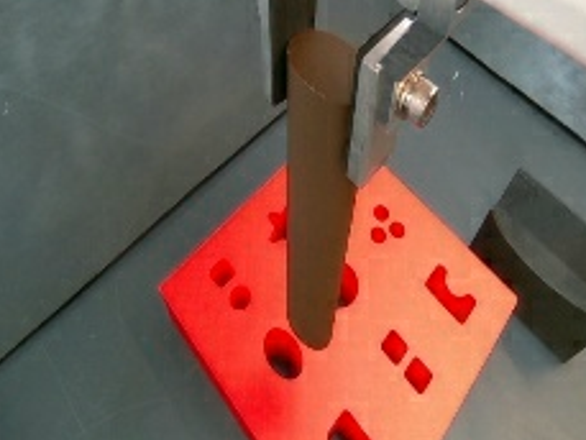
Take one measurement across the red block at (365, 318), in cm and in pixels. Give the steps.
Physical span ≈ 23.0 cm
Edges: (247, 431), (453, 235)
Span in the image = √((453 - 247)² + (431 - 235)²) = 284 px
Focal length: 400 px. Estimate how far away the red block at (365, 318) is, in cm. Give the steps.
Depth = focal length · physical span / span in the image = 400 · 23.0 / 284 = 32.4 cm
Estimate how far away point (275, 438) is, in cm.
29.8
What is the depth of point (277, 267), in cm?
36.3
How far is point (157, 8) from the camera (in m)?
0.42
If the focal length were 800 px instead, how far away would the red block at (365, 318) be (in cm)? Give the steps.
Depth = focal length · physical span / span in the image = 800 · 23.0 / 284 = 64.8 cm
